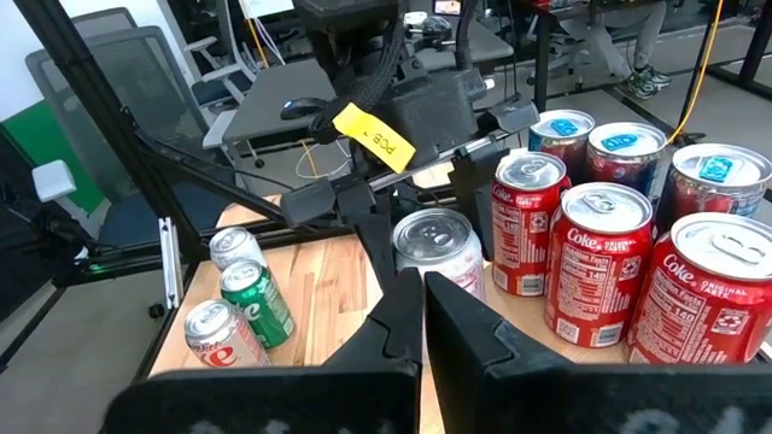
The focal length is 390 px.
**To push the red Coca-Cola can located at (x=601, y=240) off the farther of the photo's left and right edges, which side of it do I poke, left or right? Answer in JSON.**
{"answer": "right"}

**In a mirror-image copy of this photo, is the green can located at (x=247, y=282) to the right or left of the red Coca-Cola can located at (x=601, y=240)? Answer in JSON.**
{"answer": "right"}

